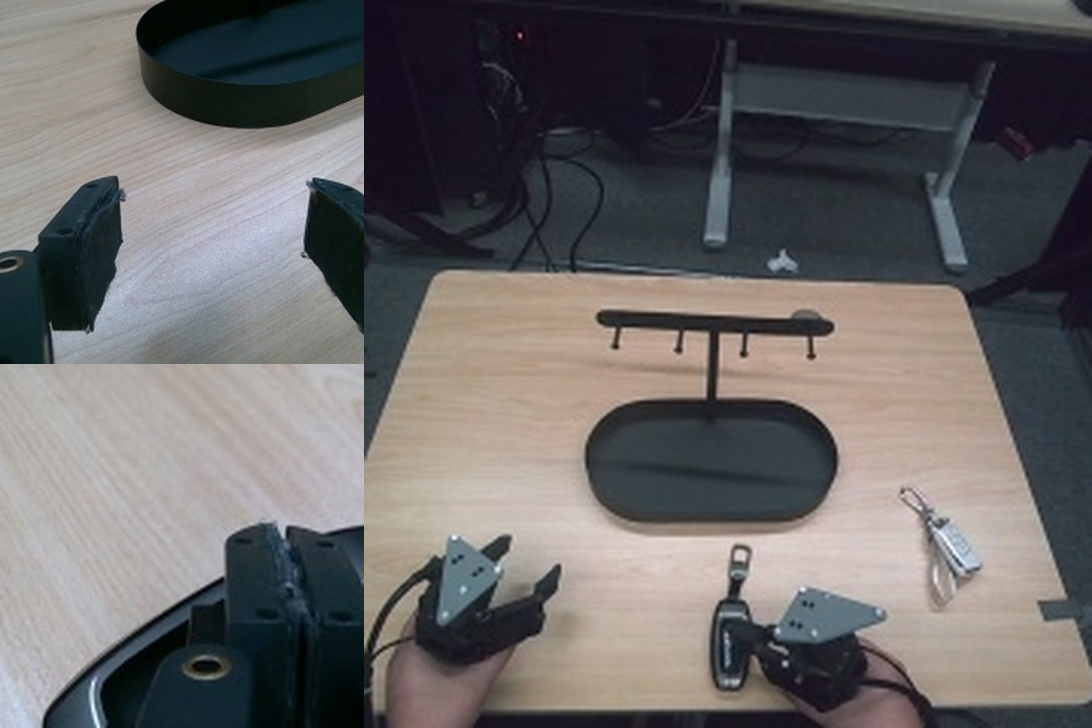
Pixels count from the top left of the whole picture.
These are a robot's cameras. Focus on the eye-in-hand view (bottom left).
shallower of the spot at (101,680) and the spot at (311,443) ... the spot at (101,680)
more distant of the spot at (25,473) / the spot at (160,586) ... the spot at (25,473)
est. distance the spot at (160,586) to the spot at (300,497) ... 0.046 metres
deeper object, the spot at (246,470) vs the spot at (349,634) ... the spot at (246,470)
